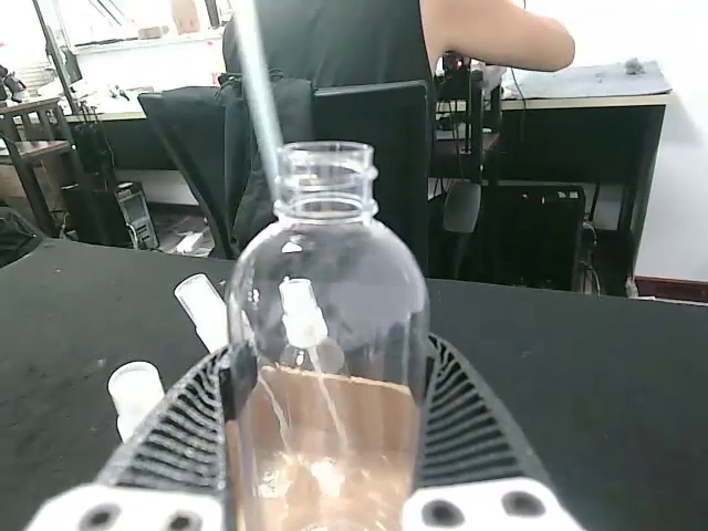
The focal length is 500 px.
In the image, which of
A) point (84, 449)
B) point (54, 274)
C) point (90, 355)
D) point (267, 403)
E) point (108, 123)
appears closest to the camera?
point (267, 403)

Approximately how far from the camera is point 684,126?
4.550 feet

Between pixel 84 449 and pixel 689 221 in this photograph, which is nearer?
pixel 84 449

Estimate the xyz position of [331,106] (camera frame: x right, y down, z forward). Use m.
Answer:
(-0.020, -0.198, 0.646)

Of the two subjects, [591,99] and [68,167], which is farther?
[68,167]

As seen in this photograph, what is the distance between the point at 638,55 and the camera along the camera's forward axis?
4.769 feet

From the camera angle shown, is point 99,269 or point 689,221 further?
point 689,221

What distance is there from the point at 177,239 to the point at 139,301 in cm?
148.0

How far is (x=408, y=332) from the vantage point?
110mm

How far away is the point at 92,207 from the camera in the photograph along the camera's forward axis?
5.748ft

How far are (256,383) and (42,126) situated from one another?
1.83 metres

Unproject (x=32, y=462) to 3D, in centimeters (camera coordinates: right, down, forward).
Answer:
(-22.2, 14.3, 35.4)

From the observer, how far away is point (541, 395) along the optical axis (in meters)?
0.35

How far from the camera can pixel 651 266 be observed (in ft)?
5.06

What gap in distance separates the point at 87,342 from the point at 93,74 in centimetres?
189.3

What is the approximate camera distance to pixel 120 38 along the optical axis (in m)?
1.98

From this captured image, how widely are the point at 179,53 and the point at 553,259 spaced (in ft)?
5.07

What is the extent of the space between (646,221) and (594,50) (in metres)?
0.55

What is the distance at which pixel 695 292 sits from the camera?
4.869 ft

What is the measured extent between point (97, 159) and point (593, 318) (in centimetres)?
179.0

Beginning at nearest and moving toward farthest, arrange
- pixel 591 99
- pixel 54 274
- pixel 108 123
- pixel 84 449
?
pixel 84 449
pixel 54 274
pixel 591 99
pixel 108 123

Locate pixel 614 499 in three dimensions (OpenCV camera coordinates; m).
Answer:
(0.149, 0.133, 0.279)

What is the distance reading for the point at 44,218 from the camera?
1.58 metres
